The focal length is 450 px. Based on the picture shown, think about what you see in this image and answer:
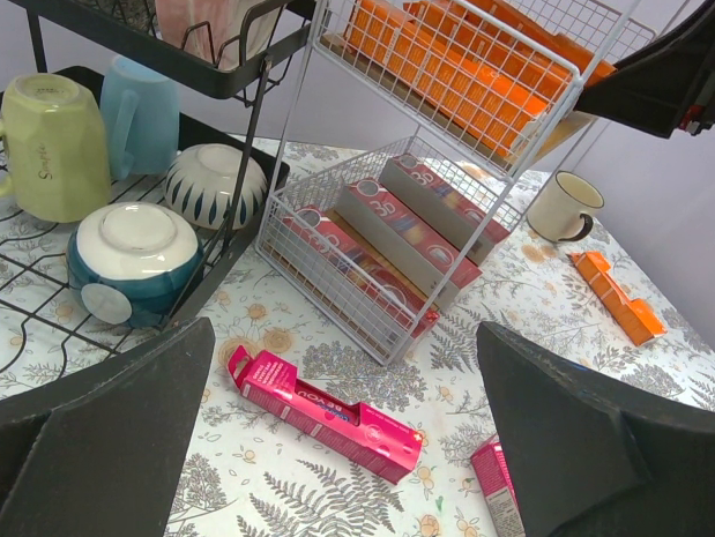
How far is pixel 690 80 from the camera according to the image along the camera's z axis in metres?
0.33

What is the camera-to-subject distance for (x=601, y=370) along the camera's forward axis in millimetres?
584

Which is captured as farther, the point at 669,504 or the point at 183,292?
the point at 183,292

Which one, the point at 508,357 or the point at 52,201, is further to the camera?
the point at 52,201

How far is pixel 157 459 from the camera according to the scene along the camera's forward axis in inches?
4.19

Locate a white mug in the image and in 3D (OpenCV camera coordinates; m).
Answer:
(561, 207), at (0.321, -0.096, 0.716)

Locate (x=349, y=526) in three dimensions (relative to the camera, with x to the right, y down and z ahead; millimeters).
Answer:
(-6, 203, 351)

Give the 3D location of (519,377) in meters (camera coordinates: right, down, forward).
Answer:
(0.041, 0.027, 0.114)

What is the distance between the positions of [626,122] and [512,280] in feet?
1.01

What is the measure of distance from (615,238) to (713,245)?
0.17 metres

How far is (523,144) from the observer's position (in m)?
0.30

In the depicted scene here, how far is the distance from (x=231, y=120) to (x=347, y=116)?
178 mm

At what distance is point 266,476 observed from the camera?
1.163ft

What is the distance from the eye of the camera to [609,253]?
2.648ft

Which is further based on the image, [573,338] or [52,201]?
[573,338]

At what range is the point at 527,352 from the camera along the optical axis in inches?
4.40

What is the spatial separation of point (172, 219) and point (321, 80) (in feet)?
1.20

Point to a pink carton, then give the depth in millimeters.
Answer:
(322,412), 371 millimeters

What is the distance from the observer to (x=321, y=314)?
48.5 cm
